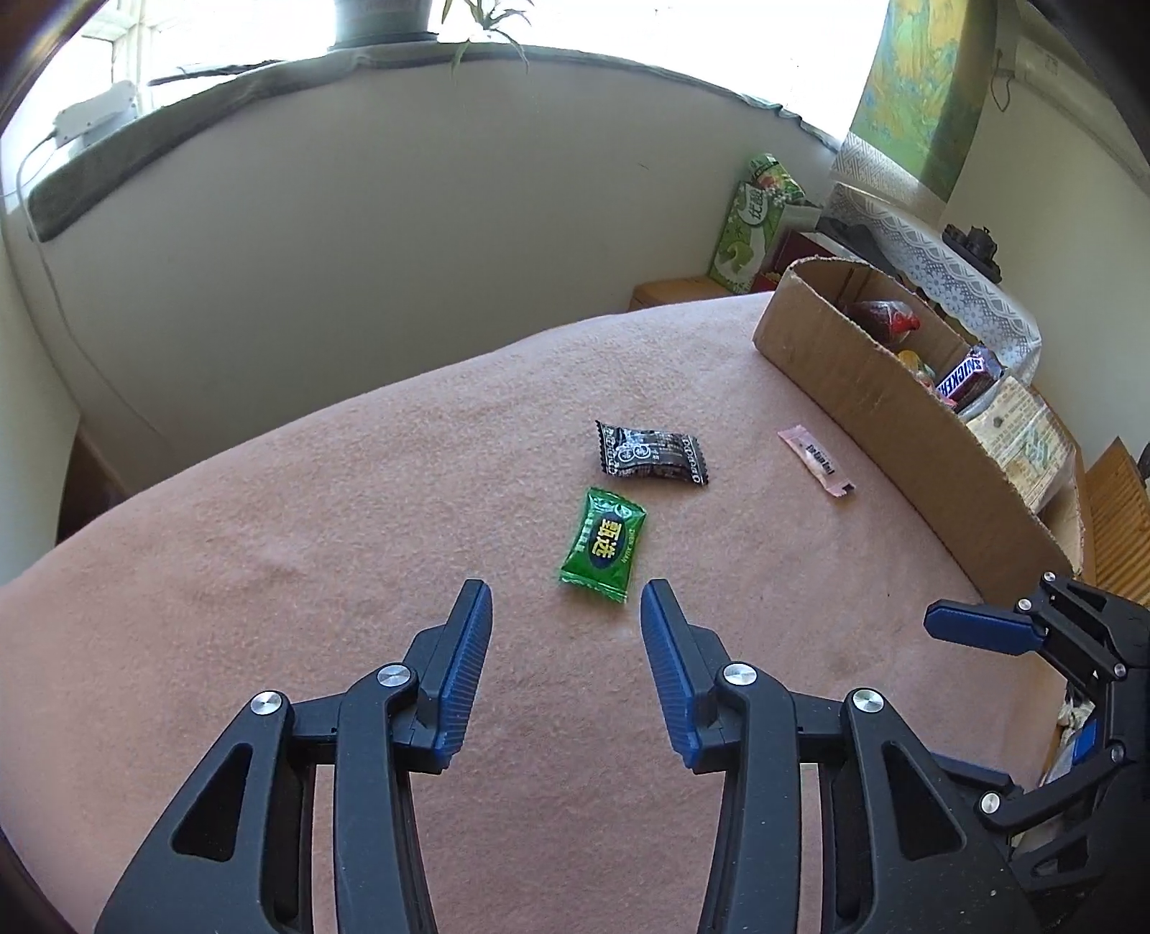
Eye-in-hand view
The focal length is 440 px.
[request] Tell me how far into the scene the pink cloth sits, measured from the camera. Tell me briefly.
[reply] The depth is 143 millimetres.
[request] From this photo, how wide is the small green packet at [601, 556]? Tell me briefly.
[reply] Around 22 millimetres, I'd say.
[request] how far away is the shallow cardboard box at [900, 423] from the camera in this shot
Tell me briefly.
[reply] Close to 189 millimetres.
